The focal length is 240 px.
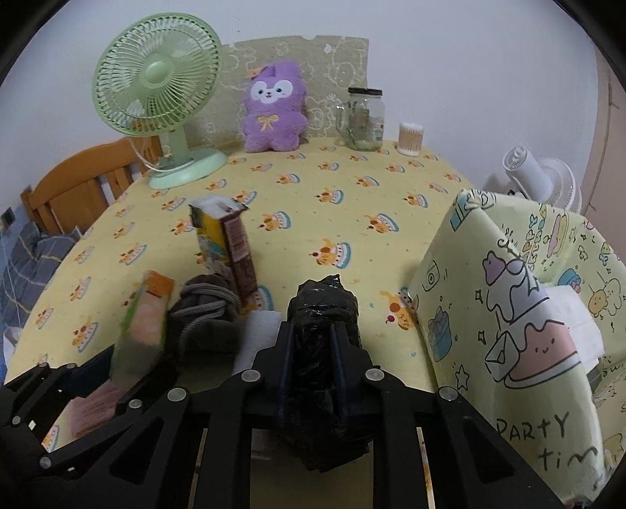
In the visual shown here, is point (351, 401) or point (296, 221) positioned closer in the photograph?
point (351, 401)

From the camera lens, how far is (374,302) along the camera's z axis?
0.587ft

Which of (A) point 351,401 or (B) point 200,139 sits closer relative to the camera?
(A) point 351,401

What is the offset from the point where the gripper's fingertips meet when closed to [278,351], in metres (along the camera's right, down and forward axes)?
(-0.014, -0.003, -0.035)

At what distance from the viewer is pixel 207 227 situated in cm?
14.7

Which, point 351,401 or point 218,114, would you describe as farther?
point 218,114

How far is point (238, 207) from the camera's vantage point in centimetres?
14.5

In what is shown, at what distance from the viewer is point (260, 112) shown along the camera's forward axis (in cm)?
40.6

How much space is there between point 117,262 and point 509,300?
13.43 inches

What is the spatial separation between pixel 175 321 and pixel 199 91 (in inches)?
14.30

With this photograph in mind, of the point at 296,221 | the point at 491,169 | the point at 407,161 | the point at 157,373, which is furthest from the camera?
the point at 491,169

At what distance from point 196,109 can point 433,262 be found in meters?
0.41

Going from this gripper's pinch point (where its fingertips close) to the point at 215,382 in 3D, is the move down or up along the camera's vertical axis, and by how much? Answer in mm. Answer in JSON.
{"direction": "down", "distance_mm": 36}

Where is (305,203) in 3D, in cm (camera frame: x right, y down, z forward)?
(-0.7, -7.9, 28.8)

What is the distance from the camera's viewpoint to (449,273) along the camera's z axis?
112mm

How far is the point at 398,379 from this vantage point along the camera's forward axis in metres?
0.07

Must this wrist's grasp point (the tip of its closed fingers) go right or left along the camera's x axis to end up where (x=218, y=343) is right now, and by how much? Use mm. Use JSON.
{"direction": "left", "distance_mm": 53}

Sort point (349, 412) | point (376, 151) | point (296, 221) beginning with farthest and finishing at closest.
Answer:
point (376, 151)
point (296, 221)
point (349, 412)

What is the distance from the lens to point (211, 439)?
4.8 centimetres

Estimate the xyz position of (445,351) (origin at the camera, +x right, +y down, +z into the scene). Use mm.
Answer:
(74, 46, 114)

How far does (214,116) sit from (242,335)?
0.58 metres

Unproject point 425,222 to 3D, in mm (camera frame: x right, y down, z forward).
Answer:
(134, -53, 256)

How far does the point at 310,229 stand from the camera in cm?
24.9

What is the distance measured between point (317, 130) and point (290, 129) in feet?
0.42

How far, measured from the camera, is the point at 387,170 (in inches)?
14.80

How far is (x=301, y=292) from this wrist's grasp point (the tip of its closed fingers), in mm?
25

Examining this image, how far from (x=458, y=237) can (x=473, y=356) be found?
5.7 centimetres
